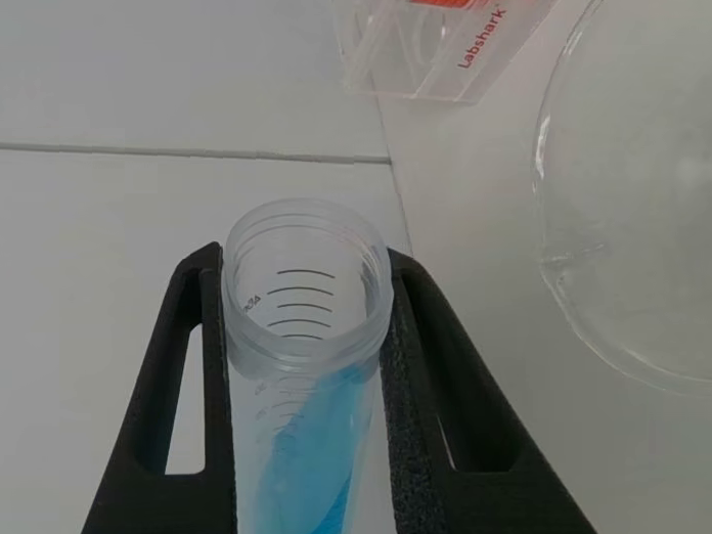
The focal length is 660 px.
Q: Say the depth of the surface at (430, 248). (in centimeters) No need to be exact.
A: 42 cm.
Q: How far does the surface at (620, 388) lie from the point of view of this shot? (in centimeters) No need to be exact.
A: 30 cm.
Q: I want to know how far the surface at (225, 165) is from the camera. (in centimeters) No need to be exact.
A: 40 cm.
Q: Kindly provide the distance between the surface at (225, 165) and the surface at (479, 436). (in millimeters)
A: 336 mm.
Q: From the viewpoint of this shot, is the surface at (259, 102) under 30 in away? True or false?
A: True.
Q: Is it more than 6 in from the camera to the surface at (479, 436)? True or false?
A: False.
